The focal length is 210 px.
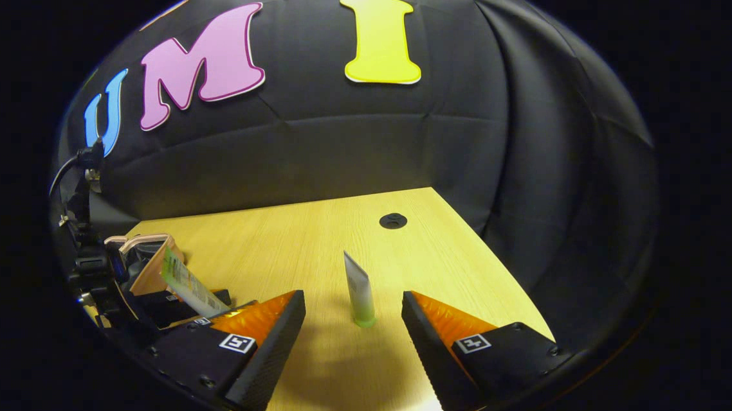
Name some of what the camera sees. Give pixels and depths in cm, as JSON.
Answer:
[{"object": "slim tube", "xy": [358, 293], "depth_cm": 16.2}]

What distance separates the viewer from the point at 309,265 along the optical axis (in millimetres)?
305

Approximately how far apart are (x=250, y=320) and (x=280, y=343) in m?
0.026

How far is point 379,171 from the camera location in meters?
0.476

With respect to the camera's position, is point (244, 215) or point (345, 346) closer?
point (345, 346)

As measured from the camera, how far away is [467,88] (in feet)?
1.238

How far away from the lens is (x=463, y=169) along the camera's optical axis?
0.504m

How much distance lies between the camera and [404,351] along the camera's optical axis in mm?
164

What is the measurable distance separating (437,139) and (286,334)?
0.492 m

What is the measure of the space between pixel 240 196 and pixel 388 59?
0.493 metres

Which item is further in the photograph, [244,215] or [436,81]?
[244,215]

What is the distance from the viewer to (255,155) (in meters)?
0.387

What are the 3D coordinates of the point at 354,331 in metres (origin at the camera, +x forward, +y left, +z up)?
(0.196, 0.010, -0.164)

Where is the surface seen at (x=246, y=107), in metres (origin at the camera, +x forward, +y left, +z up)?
(0.317, 0.233, 0.224)

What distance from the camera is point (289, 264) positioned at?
309 mm

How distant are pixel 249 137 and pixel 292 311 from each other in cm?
39.7

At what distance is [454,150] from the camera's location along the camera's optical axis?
0.470m

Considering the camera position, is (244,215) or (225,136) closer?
(225,136)
